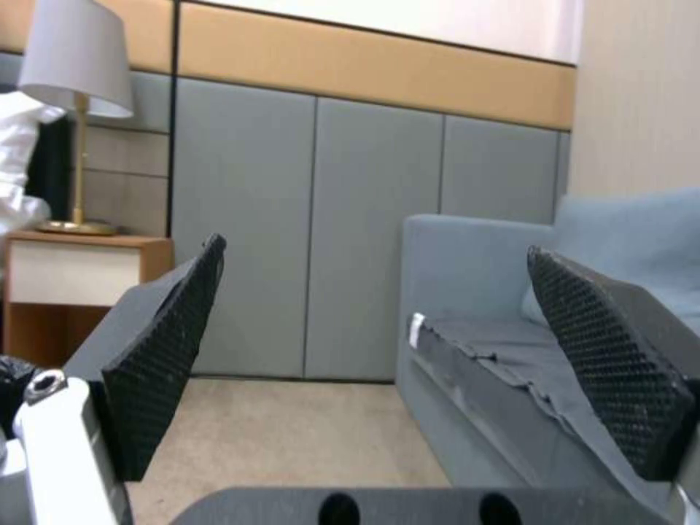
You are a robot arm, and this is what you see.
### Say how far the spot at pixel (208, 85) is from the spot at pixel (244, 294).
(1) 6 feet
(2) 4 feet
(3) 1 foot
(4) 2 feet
(4) 2 feet

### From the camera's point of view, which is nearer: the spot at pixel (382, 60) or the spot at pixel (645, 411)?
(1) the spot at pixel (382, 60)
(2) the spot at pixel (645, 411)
(2) the spot at pixel (645, 411)

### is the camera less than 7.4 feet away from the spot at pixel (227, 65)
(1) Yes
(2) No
(1) Yes

